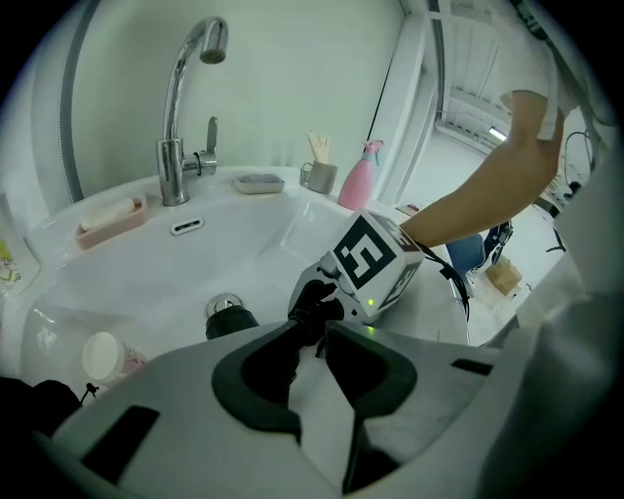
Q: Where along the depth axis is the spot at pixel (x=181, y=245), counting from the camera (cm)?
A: ~19.5 centimetres.
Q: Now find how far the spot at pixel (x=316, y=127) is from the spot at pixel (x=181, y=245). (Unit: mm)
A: ~711 millimetres.
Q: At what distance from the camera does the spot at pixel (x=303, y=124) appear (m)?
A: ~0.514 metres.
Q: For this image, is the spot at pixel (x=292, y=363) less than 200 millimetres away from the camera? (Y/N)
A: Y.
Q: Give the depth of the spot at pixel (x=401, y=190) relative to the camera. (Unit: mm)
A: ~2515 millimetres.
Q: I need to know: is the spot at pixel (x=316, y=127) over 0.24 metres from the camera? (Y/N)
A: Y.
